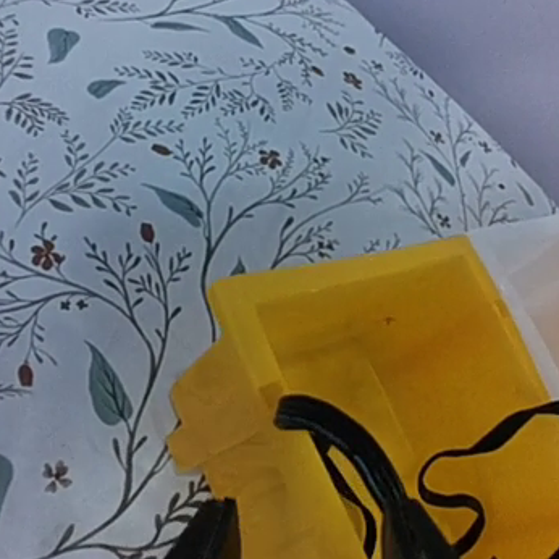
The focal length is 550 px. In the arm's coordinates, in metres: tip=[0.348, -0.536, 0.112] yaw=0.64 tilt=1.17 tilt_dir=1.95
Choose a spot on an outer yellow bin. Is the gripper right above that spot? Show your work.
Outer yellow bin: at (403, 338)
Spot straight below the gripper: (154, 551)
Error right in the picture ≈ 0.092 m
Error up in the picture ≈ 0.096 m
Picture right, in the arm's axes = (cos(yaw), sin(yaw)) = (cos(0.64), sin(0.64)) = (0.802, 0.597)
Picture up, in the arm's axes = (-sin(yaw), cos(yaw)) = (-0.597, 0.802)
Move = error right × picture right + error up × picture up = 0.092 × (0.802, 0.597) + 0.096 × (-0.597, 0.802) = (0.016, 0.132) m
Goal = tip + move = (0.348, -0.536) + (0.016, 0.132) = (0.364, -0.404) m
Distance to move = √(0.016² + 0.132²) = 0.133 m
Lined up (within 0.02 m)? 0.133 ≥ 0.02, so no
